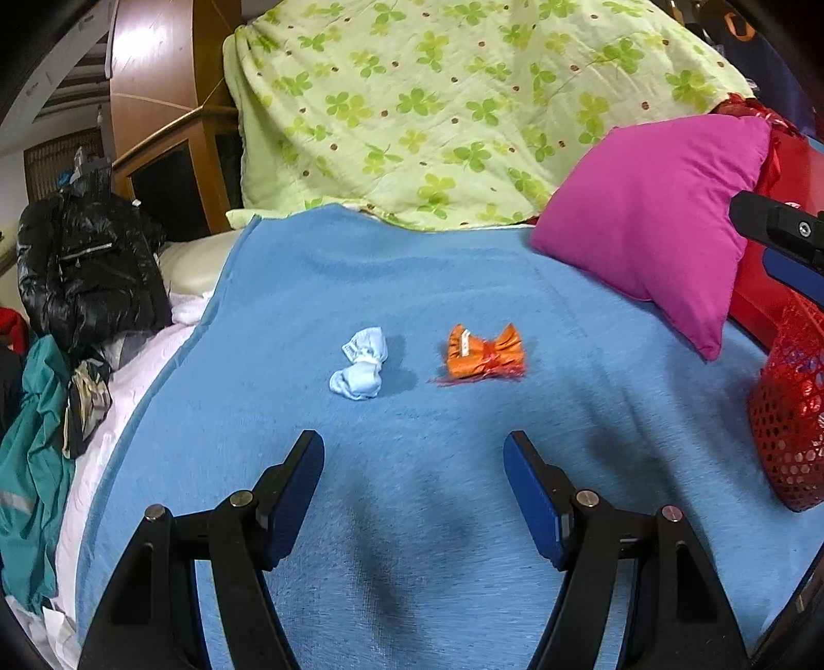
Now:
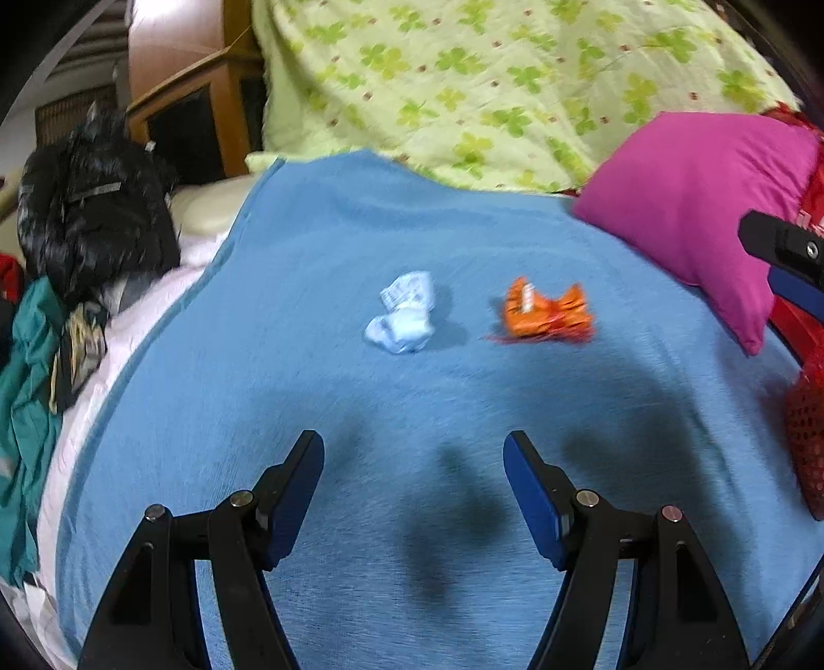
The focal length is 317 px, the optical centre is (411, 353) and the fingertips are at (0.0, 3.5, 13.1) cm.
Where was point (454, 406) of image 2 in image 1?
[401, 443]
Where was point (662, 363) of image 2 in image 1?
[601, 386]
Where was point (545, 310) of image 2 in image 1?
[481, 352]
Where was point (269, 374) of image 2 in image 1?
[253, 422]
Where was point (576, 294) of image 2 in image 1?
[510, 334]
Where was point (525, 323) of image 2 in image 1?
[463, 366]
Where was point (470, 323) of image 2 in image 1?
[419, 368]
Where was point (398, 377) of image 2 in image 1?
[356, 420]
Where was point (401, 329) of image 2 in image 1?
[354, 382]
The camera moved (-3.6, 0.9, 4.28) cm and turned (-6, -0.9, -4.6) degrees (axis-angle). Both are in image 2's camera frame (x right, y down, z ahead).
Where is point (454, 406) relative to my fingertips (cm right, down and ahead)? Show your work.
Same point in image 1: (401, 443)
Lens distortion: small
Corrected for the turn = (401, 443) rotated by (6, 0.9, 4.6) degrees = (400, 407)
Parallax in x = 400 - 454 = -54 px
Pixels from centre = 400 - 411 = -11 px
Depth = (focal length * move right - pixels from centre * move ahead) / parallax = (317 * (-3.6) - (-11) * 4.28) / (-54) = (-1141.2 - (-47.08)) / (-54) = -1094.12 / (-54) = 20.3 cm
Right of the camera = (x - centre x) * depth / focal length = (454 - 411) * 20.3 / 317 = 2.8 cm
Down from the camera = (y - centre y) * depth / focal length = (406 - 353) * 20.3 / 317 = 3.4 cm
Offset = (right, down, depth) - fingertips = (2.8, 3.4, 20.3) - (0.0, 3.5, 13.1) = (2.8, -0.1, 7.2) cm
Is that point where the fingertips would close? no
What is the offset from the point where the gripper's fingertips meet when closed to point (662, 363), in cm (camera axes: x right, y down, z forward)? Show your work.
Same point in image 1: (601, 386)
Lens distortion: too large to triangulate
Depth ~ 20.0 cm
Right of the camera ~ 20.7 cm
Down from the camera ~ 0.8 cm
Offset = (right, down, depth) - fingertips = (20.7, 0.8, 20.0) - (0.0, 3.5, 13.1) = (20.7, -2.7, 6.9) cm
Is that point where the fingertips would close? no
